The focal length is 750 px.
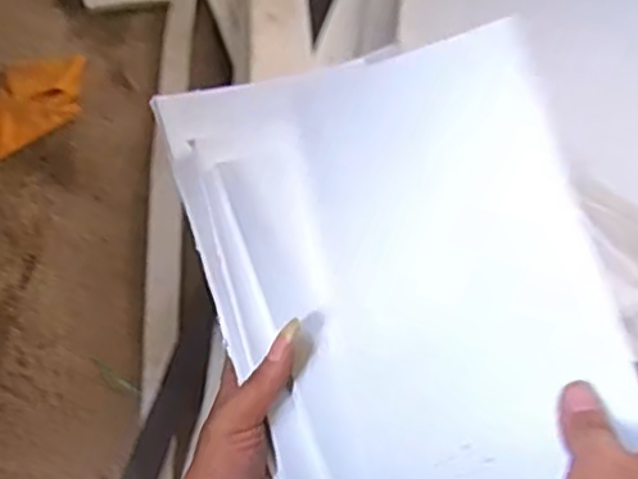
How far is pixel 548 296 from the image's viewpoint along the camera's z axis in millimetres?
463

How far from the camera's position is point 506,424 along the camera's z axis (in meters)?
0.447

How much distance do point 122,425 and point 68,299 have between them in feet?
0.535

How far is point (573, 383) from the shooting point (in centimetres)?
45.0

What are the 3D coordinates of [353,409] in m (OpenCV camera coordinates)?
(0.017, 0.101, 0.461)

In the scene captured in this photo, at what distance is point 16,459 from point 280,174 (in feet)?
1.386

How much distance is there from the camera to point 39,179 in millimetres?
889

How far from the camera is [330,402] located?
0.463m

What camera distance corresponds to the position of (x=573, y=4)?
1.368 metres

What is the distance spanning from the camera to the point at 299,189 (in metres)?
0.494

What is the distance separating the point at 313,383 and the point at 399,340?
5.6 cm

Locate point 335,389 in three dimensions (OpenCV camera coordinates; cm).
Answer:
(0.7, 9.1, 46.5)

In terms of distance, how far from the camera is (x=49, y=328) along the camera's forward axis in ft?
2.539

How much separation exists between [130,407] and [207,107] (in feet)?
1.203

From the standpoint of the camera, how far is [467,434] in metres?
0.449

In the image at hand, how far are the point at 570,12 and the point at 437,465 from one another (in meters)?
1.079

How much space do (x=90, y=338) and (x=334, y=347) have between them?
0.403m

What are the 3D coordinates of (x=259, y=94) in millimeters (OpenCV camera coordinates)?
(-43, -97, 515)
